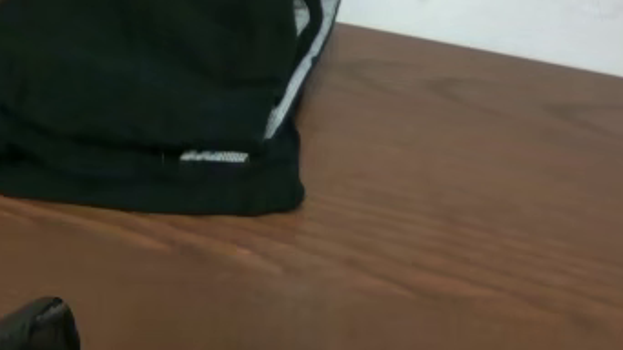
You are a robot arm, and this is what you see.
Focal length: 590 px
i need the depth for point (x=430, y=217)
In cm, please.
37.8

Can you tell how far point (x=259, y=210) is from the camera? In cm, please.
35.8

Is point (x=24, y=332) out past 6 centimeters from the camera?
yes

